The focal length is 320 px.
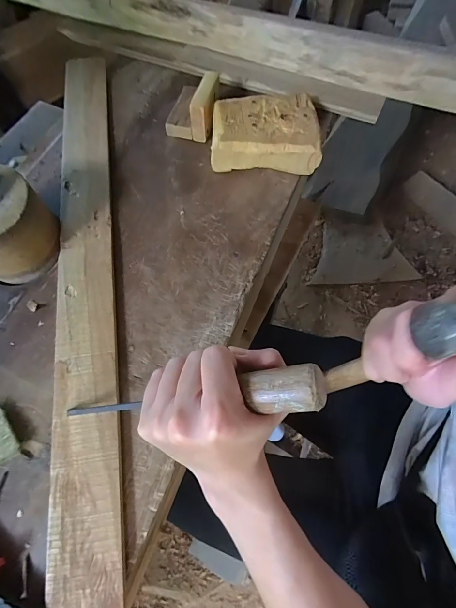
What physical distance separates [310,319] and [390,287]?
325mm

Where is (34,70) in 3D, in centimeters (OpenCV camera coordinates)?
(-84.1, -99.9, 143.7)

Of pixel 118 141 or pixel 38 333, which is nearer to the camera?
pixel 38 333

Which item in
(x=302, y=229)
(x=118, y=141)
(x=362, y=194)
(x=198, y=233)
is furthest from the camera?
(x=362, y=194)

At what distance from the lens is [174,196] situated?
419 mm

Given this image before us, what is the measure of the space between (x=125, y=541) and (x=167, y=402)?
0.157 m

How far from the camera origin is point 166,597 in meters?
0.798

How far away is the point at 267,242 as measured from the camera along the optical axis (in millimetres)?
388

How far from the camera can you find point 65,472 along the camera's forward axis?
270 mm

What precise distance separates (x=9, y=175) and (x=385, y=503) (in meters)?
0.580

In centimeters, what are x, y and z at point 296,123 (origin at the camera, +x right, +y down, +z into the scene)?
(8.3, -21.9, 41.2)

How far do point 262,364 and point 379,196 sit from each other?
1.320 m

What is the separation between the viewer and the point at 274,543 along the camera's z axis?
21.8cm

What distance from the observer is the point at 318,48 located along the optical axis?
46.4 centimetres

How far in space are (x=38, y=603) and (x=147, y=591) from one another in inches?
31.60

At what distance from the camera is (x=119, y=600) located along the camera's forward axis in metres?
0.230

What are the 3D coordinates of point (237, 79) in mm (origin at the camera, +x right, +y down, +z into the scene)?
(12, -328, 497)

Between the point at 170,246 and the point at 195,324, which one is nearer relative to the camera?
the point at 195,324

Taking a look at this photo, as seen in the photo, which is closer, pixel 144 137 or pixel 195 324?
pixel 195 324

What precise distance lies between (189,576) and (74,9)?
128.0 centimetres

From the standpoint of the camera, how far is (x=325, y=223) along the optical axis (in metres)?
1.310

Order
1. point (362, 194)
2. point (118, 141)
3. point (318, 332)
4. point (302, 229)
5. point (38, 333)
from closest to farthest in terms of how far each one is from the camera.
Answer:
point (38, 333)
point (118, 141)
point (302, 229)
point (318, 332)
point (362, 194)

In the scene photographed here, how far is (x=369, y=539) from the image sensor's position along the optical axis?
35.2 centimetres
